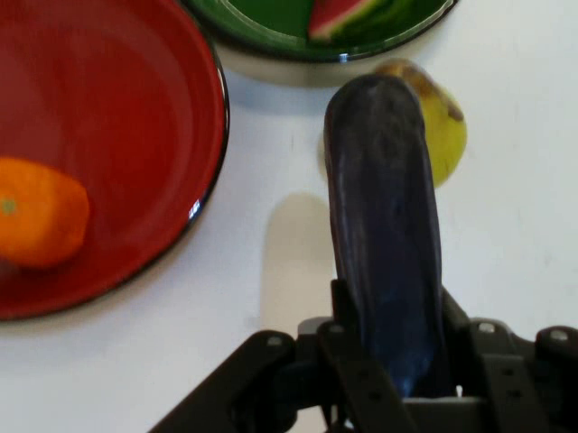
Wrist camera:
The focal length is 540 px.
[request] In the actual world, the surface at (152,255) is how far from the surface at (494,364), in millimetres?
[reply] 224 millimetres
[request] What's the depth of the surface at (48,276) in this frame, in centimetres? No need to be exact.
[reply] 32 centimetres
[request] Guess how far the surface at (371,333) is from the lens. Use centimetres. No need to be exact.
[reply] 16 centimetres
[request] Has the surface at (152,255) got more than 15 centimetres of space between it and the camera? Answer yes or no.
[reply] Yes
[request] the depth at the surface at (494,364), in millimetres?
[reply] 111 millimetres
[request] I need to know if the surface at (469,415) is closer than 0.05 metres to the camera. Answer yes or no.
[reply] No
